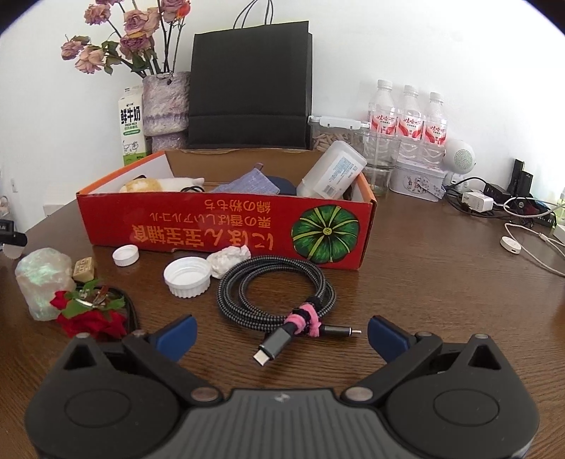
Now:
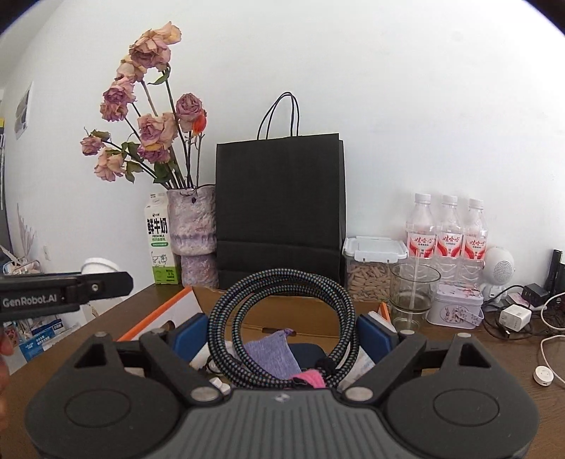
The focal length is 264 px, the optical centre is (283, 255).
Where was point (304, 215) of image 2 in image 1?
[274, 87]
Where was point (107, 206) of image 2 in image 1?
[78, 115]
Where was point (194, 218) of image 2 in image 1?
[168, 99]
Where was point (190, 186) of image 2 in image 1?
[166, 71]
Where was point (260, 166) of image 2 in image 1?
[235, 49]
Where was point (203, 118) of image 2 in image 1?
[188, 5]
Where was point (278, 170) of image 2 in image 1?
[251, 51]
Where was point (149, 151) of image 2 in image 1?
[132, 39]
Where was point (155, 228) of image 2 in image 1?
[129, 117]
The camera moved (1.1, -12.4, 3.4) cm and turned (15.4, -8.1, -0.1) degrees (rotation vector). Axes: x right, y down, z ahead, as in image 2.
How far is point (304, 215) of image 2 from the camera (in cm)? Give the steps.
Match in image 1: (274, 87)
Lens distortion: too large to triangulate
Depth by eye ≈ 45.9 cm
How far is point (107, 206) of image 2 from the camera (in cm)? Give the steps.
Match in image 1: (78, 115)
Lens distortion: too large to triangulate
Depth by eye ≈ 77.9 cm
